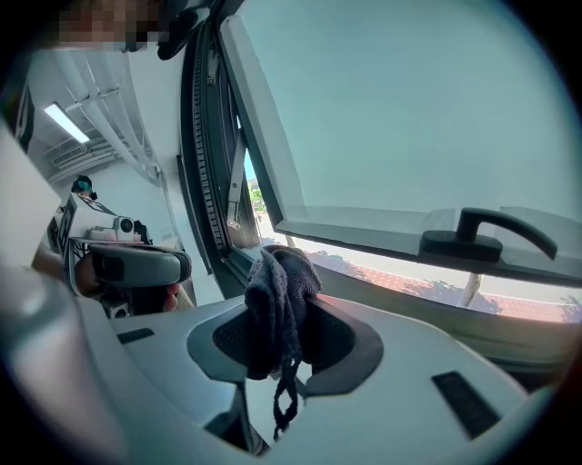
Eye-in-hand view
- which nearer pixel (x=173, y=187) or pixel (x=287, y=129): Pixel (x=287, y=129).
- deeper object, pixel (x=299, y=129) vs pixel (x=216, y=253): Pixel (x=216, y=253).
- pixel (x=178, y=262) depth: 9.6 centimeters.
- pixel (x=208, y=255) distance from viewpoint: 31.3 centimeters.
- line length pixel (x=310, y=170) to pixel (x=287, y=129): 10.6 centimeters.
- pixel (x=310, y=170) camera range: 27.2 centimeters.
